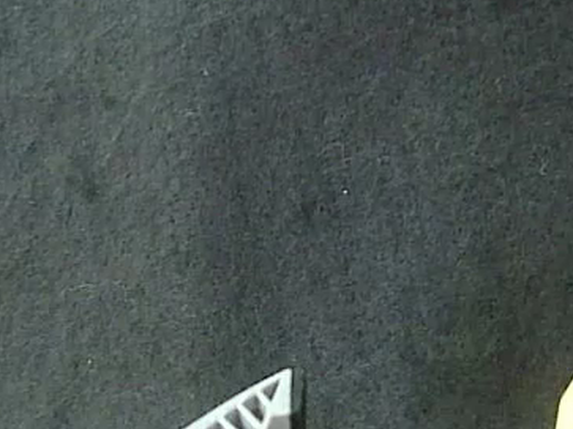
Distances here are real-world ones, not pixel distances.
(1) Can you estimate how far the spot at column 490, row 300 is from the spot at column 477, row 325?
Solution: Looks like 6 millimeters.
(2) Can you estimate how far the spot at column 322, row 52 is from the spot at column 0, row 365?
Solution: Looks like 114 millimeters.
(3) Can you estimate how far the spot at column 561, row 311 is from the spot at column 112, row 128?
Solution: Looks like 121 millimeters.
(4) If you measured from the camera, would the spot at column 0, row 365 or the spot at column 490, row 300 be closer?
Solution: It looks like the spot at column 490, row 300 is nearer.
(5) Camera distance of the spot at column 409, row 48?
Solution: Looks like 166 millimeters.
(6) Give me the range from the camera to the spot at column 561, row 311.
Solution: 138 millimeters from the camera.
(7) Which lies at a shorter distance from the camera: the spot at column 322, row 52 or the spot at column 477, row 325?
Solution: Should be the spot at column 477, row 325.
